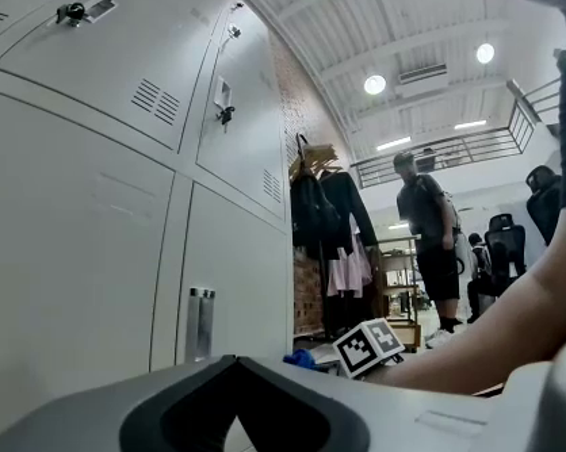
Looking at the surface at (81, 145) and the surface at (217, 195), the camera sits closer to the surface at (81, 145).
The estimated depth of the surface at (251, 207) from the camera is 37.6 centimeters.
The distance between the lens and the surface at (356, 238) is 163.9 centimeters.
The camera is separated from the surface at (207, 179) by 29.3 centimeters.
